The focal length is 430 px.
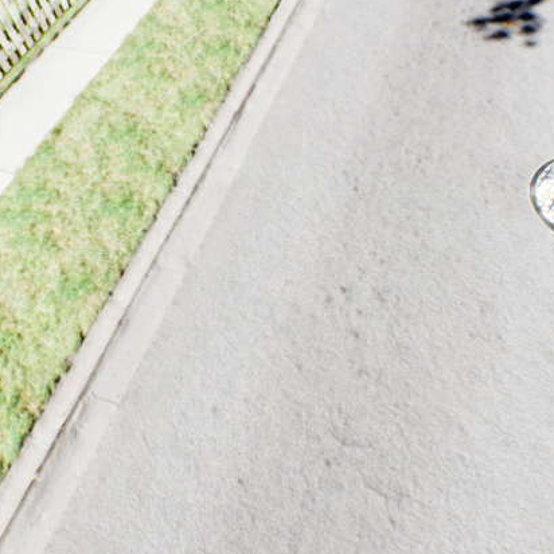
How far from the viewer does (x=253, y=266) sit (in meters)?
4.10

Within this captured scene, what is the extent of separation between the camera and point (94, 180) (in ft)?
14.8

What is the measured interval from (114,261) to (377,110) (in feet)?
11.0

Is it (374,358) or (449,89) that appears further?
(449,89)

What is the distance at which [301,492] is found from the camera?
129 inches

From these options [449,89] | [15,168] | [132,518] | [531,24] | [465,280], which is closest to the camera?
[132,518]

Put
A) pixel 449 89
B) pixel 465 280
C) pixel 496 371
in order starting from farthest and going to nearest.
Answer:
pixel 449 89, pixel 465 280, pixel 496 371

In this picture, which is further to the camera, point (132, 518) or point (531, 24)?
point (531, 24)

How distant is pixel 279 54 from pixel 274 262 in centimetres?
313

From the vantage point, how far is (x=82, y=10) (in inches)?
240

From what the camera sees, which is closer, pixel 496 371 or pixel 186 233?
pixel 496 371

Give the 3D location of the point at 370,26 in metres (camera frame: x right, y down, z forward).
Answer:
(1.21, -3.33, 5.66)

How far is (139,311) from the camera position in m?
3.93

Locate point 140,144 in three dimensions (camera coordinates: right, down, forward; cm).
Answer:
(-160, -154, 473)

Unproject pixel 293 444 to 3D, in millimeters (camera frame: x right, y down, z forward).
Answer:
(99, 1248, 3414)

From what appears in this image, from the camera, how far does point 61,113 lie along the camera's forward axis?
5.05 m

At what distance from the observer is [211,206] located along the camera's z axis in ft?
14.6

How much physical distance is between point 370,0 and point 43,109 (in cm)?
471

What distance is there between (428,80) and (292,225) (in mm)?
2534

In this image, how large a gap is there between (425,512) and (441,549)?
0.21 meters

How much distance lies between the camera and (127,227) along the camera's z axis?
4.21 m

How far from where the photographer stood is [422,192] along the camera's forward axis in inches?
173

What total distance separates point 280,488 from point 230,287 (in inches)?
65.6
